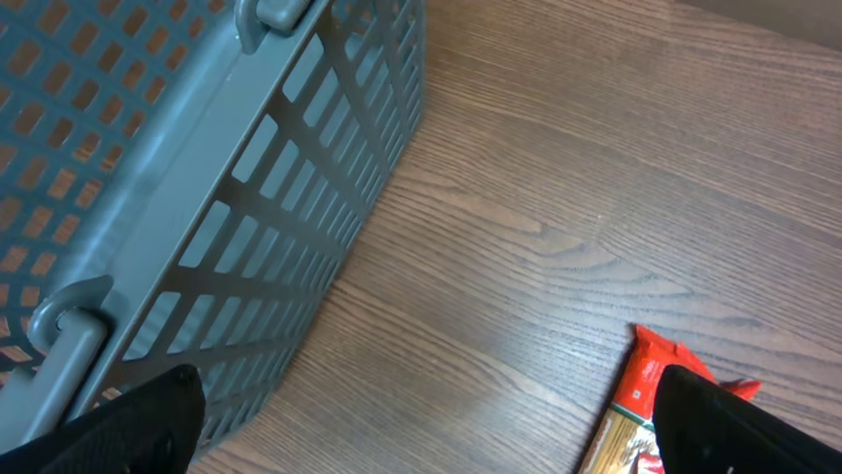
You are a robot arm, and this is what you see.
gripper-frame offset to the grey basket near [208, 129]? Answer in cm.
5.9 centimetres left; 4.8 centimetres up; 4.8 centimetres forward

